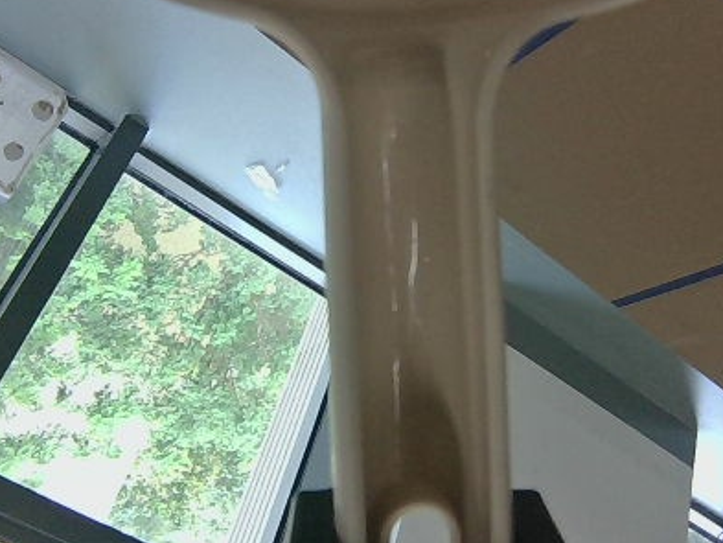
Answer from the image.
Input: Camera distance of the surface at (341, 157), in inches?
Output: 5.7 in
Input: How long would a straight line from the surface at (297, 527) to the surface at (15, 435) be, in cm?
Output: 177.5 cm
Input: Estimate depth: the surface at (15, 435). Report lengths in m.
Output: 1.750 m
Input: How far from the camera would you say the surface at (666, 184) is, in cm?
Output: 56.3 cm
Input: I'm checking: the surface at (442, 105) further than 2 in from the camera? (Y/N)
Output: Y
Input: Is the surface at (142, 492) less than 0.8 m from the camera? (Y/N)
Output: N
